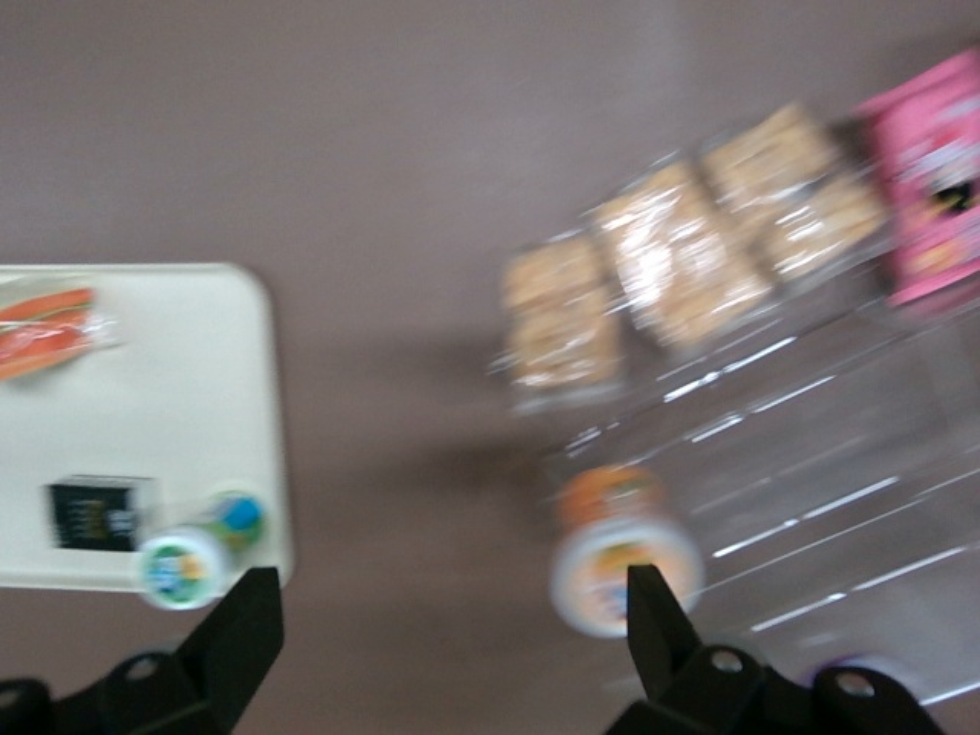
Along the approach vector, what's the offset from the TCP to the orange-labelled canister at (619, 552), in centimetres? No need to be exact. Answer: About 10 centimetres.
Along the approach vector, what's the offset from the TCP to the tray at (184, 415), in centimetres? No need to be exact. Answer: About 30 centimetres.
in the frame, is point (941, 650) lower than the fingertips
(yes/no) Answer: Yes.
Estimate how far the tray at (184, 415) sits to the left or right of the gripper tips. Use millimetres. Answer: Left by 236 millimetres.
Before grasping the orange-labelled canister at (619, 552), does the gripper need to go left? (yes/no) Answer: No.
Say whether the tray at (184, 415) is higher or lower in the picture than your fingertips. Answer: Higher.
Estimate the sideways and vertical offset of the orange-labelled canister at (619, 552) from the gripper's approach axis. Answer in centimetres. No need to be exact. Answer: Right by 6 centimetres / down by 4 centimetres.
